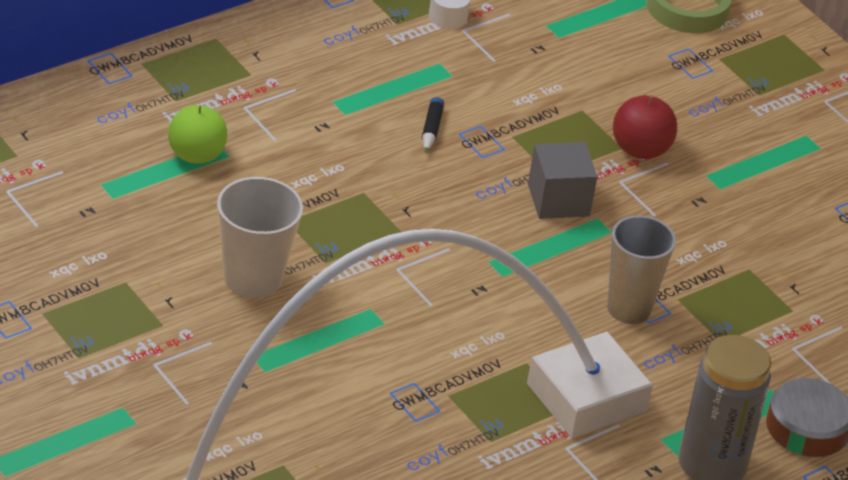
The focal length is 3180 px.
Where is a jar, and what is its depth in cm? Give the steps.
Pixel: (725, 409)
Opposite edges: (691, 401), (760, 418)
Apparent size = √((760 − 691)² + (418 − 401)²) = 71 px
True size ≈ 6.8 cm
Distance = focal length × true size ÷ apparent size = 3180 × 6.8 ÷ 71 = 304.6 cm
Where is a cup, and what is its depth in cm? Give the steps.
Pixel: (257, 233)
Opposite edges: (260, 177), (260, 296)
Apparent size = 296 − 177 = 119 px
True size ≈ 12.1 cm
Distance = focal length × true size ÷ apparent size = 3180 × 12.1 ÷ 119 = 323.3 cm
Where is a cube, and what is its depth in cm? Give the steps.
Pixel: (562, 180)
Opposite edges: (561, 143), (564, 217)
Apparent size = √((564 − 561)² + (217 − 143)²) = 74 px
True size ≈ 8.0 cm
Distance = focal length × true size ÷ apparent size = 3180 × 8.0 ÷ 74 = 343.8 cm
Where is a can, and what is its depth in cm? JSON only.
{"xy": [808, 417], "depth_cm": 316.3}
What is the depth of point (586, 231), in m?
3.39
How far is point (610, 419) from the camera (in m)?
3.17
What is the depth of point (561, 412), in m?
3.16
